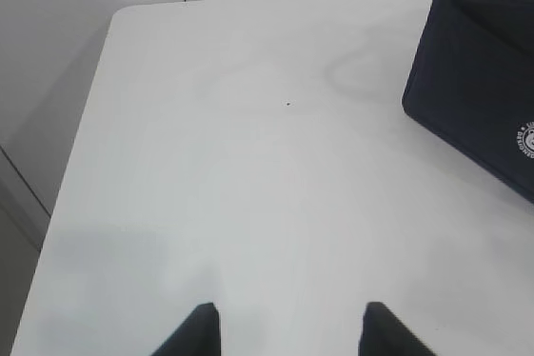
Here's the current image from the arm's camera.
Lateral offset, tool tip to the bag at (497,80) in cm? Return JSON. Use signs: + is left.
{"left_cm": -15.9}
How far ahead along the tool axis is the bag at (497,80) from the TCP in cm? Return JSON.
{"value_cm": 26.9}
